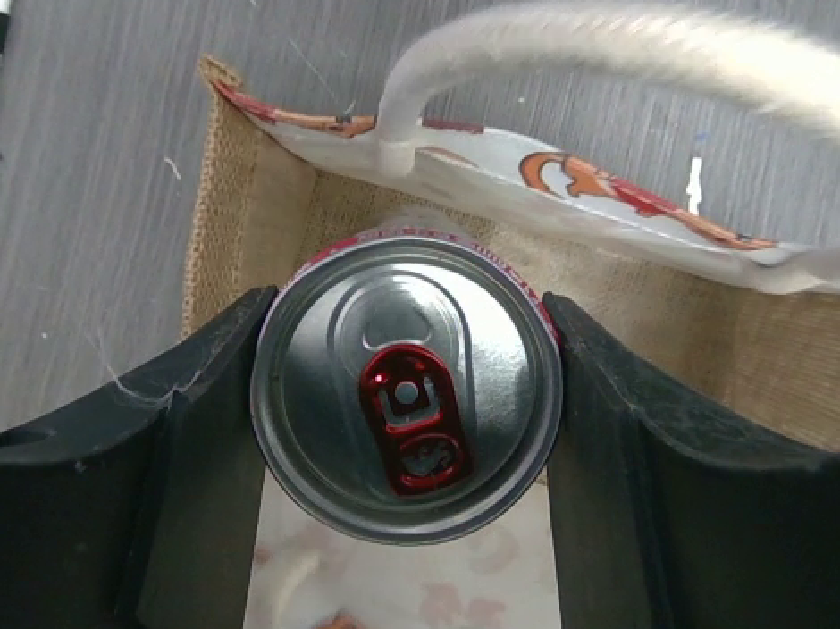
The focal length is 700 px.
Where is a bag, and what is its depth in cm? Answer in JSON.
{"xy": [837, 347], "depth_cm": 21.6}
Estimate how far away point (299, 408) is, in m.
0.112
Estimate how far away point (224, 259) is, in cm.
19.4
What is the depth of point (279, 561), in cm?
19.2
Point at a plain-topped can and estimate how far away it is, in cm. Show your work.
Position in the image: (408, 367)
Endpoints: (308, 509), (504, 264)
Apparent size = √((504 - 308)² + (509 - 264)²) = 314 px
True size ≈ 5.1 cm
Distance = focal length × true size / apparent size = 700 × 5.1 / 314 = 11.4 cm
